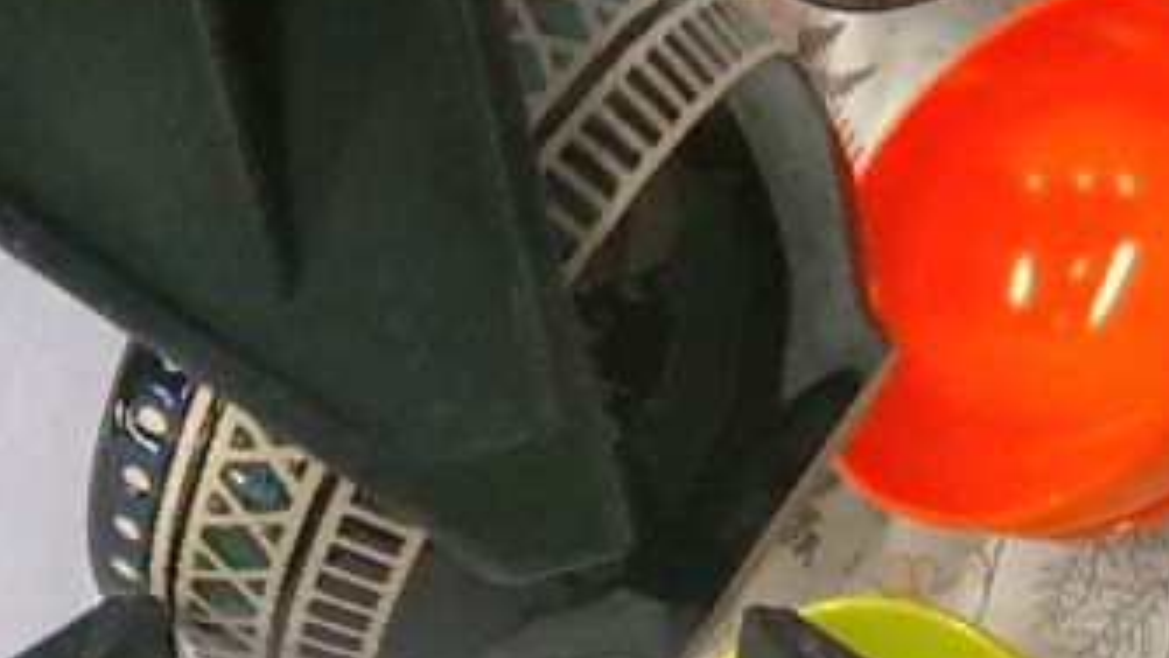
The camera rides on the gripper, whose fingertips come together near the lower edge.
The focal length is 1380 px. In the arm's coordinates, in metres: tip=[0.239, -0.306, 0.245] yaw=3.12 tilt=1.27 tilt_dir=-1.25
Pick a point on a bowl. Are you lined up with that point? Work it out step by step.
Bowl: pixel (1107, 208)
Going straight down, the gripper lands at: (449, 633)
Offset right in the picture ≈ 0.012 m
Offset up in the picture ≈ 0.101 m
Picture right, in the arm's axes = (cos(yaw), sin(yaw)) = (cos(3.12), sin(3.12)) = (-1.000, 0.022)
Picture up, in the arm's axes = (-sin(yaw), cos(yaw)) = (-0.022, -1.000)
Move = offset right · picture right + offset up · picture up = 0.012 · (-1.000, 0.022) + 0.101 · (-0.022, -1.000) = (-0.014, -0.101) m
Target = tip + move = (0.239, -0.306) + (-0.014, -0.101) = (0.225, -0.407) m
Length of the move = √((-0.014)² + (-0.101)²) = 0.102 m
Lined up (within 0.02 m)? 0.102 ≥ 0.02, so no
